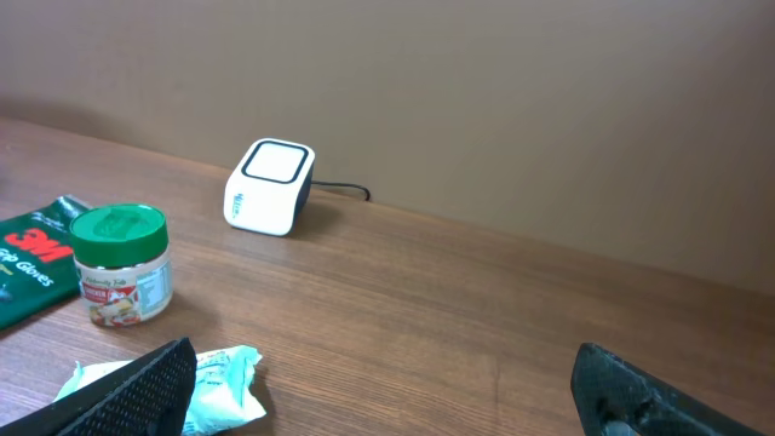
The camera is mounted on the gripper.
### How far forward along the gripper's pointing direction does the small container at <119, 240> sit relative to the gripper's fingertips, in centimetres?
18.5cm

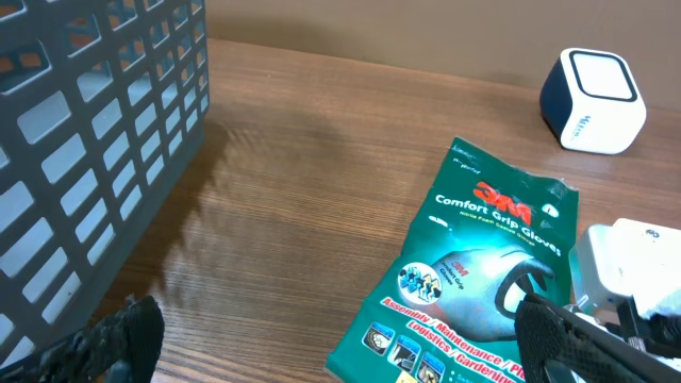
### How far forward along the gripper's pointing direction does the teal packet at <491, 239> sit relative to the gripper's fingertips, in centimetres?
16.5cm

